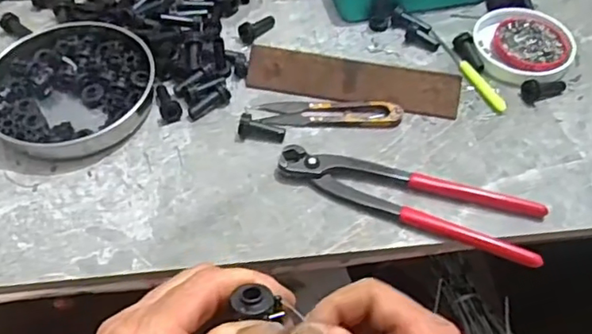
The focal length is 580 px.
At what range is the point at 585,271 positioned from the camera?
2.790 feet

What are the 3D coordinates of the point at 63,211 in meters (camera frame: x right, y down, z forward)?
(-0.176, 0.033, 0.443)

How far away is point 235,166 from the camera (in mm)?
468

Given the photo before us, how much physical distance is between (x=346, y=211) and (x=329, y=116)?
0.094 metres

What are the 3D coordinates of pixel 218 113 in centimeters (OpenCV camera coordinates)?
(-6.6, -4.6, 50.2)

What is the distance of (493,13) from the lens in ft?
1.871

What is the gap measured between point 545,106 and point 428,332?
0.313 meters

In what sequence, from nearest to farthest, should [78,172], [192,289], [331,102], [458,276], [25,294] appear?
[192,289]
[25,294]
[78,172]
[331,102]
[458,276]

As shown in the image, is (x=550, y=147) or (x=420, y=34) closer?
(x=550, y=147)

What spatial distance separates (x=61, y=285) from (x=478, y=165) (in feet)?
1.081

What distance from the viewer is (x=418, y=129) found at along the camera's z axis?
49.4cm

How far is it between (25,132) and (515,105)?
0.414 metres

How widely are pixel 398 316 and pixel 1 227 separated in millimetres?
309

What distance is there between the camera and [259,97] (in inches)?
20.27

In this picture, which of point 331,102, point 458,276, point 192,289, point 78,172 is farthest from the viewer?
point 458,276

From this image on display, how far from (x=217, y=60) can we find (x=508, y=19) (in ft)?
0.921

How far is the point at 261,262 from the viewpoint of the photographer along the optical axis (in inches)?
16.52

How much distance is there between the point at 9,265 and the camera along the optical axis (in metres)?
0.415

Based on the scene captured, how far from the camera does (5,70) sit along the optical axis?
51.5 cm

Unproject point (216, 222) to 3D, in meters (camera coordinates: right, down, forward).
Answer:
(-0.060, 0.041, 0.437)

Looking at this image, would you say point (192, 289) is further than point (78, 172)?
No

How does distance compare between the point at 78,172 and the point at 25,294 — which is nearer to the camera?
the point at 25,294

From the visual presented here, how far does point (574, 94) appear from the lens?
0.523 metres
